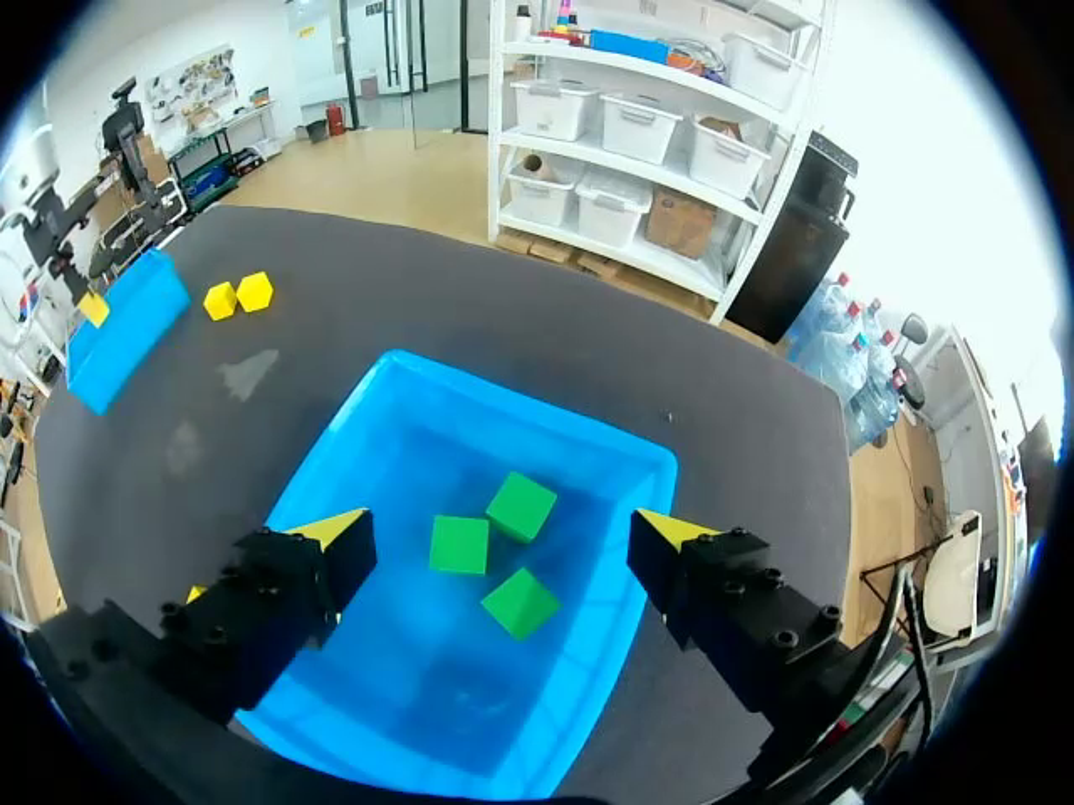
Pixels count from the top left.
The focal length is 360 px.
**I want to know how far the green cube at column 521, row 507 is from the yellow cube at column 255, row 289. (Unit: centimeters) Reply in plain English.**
The estimated distance from the yellow cube at column 255, row 289 to the green cube at column 521, row 507 is 35.1 cm.

